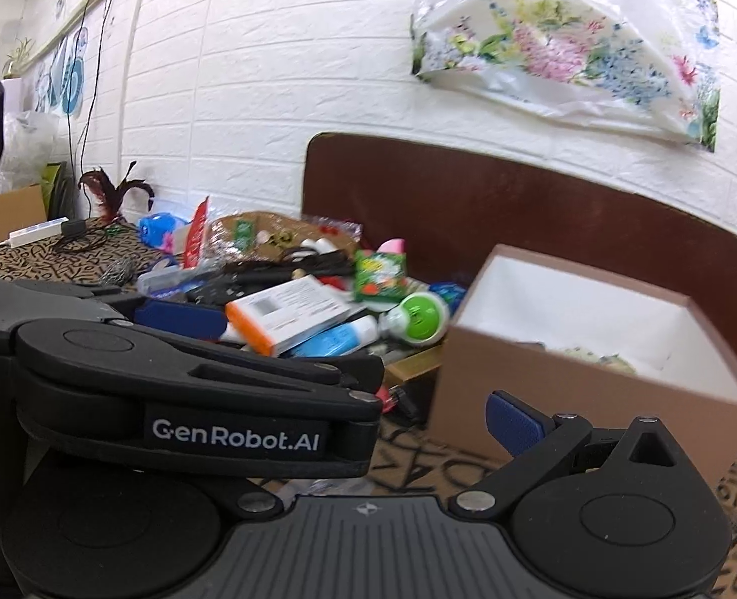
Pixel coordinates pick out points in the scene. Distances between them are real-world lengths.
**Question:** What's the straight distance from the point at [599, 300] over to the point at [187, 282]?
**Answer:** 57.4 centimetres

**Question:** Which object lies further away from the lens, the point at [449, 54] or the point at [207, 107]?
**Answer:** the point at [207, 107]

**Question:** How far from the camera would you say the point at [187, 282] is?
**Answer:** 49.3 centimetres

